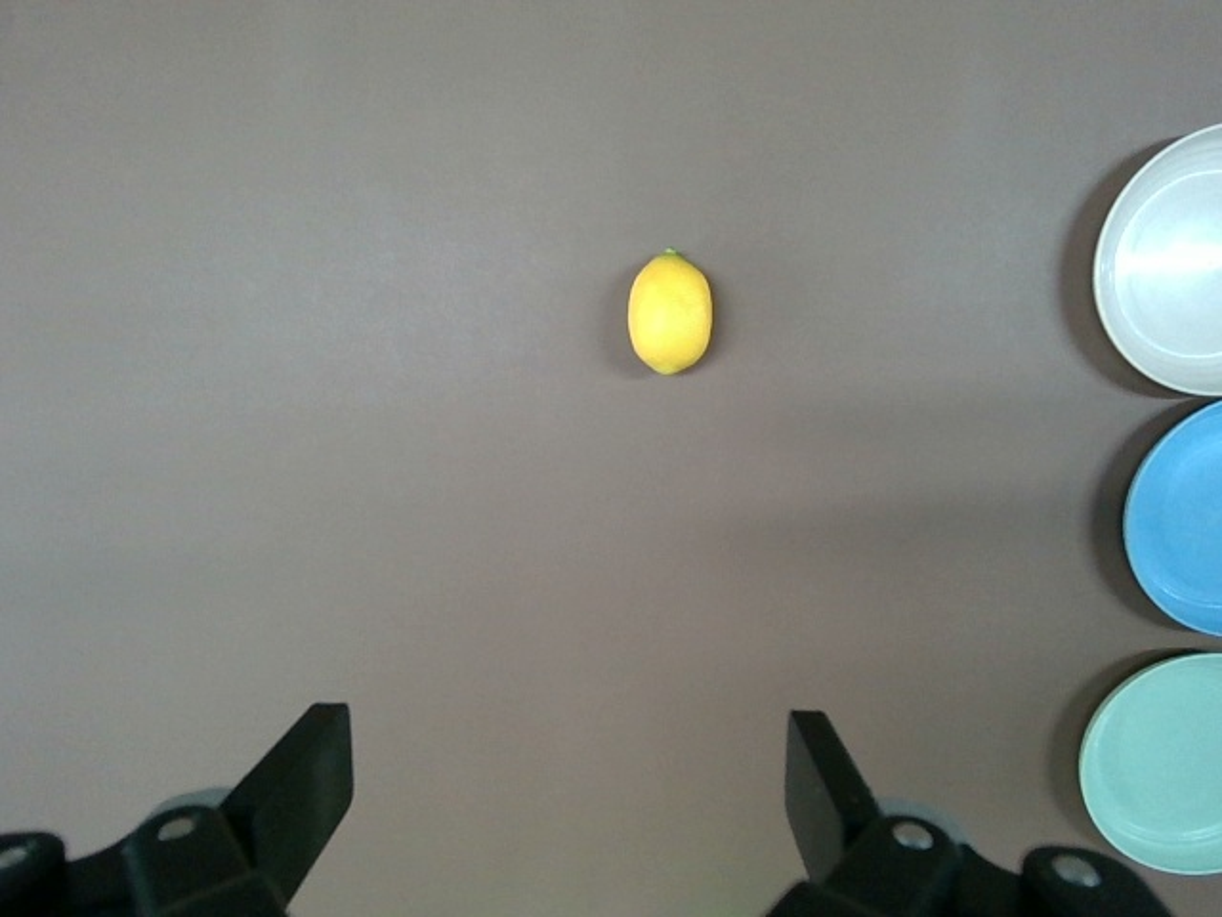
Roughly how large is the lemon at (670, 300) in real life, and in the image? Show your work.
Actual size ≈ 9.2 cm
Edge pixels: (670, 249), (670, 373)
Apparent size = 373 - 249 = 124 px
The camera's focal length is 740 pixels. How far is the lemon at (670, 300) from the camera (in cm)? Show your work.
Distance from the camera = focal length · actual size / apparent size = 740 · 9.2 / 124 = 54.9 cm
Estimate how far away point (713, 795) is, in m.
0.65
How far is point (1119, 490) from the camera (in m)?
0.60
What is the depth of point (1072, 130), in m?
0.56
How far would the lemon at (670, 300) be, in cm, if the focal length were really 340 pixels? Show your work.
Distance from the camera = focal length · actual size / apparent size = 340 · 9.2 / 124 = 25.2 cm
